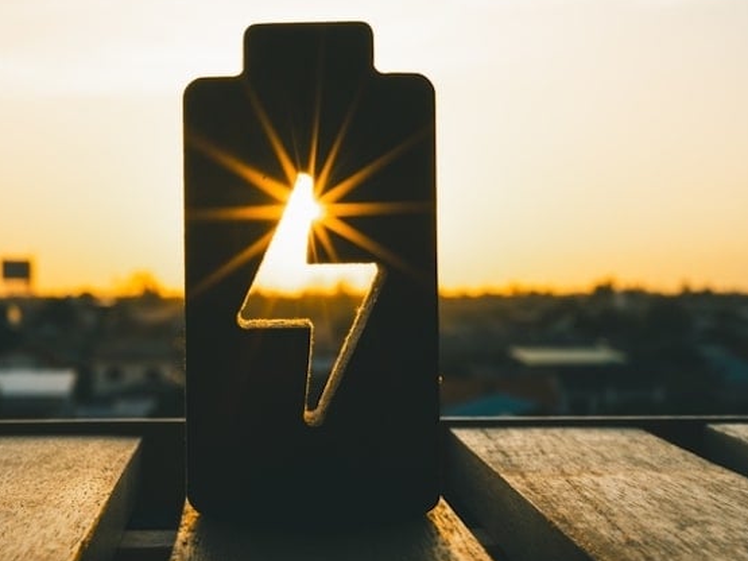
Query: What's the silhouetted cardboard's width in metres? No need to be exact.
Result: My estimate is 0.07 m.
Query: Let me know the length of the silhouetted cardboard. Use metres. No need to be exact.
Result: It comes to about 0.14 m.
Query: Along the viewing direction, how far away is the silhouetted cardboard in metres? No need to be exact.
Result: It's roughly 0.39 m from the lens.
